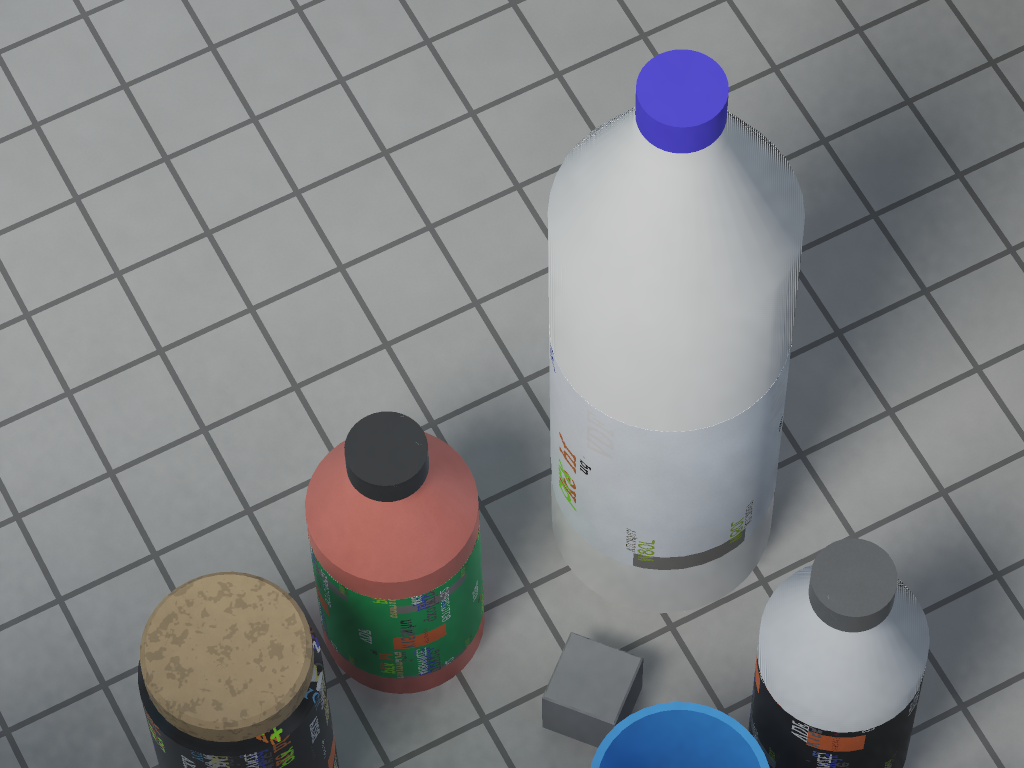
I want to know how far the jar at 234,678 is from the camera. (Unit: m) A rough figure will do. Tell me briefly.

1.2 m, roughly.

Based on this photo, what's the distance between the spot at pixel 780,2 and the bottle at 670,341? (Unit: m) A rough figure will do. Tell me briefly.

Just about 0.4 m.

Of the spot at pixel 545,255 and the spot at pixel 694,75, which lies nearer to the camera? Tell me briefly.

The spot at pixel 694,75, by the look of it.

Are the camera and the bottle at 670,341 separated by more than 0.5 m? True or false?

true

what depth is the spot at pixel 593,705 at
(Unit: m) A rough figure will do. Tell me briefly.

1.4 m.

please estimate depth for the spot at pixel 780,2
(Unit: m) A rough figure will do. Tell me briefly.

Somewhere near 1.5 m.

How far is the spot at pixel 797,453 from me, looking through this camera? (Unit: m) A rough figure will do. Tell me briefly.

Close to 1.4 m.

